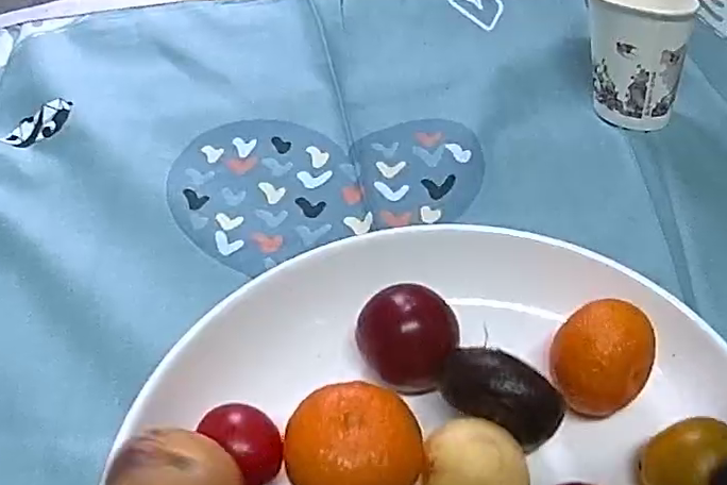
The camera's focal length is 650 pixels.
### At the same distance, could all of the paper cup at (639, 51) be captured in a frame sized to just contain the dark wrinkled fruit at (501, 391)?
no

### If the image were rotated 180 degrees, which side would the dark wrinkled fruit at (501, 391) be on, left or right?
left

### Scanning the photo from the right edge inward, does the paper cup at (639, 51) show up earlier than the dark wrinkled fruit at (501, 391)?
yes

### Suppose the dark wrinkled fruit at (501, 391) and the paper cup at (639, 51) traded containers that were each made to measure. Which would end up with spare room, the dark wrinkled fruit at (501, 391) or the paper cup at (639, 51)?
the dark wrinkled fruit

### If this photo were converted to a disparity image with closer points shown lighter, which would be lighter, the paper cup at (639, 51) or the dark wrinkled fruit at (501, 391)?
the dark wrinkled fruit

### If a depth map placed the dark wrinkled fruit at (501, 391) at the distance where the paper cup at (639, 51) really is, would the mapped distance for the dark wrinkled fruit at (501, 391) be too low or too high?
too high

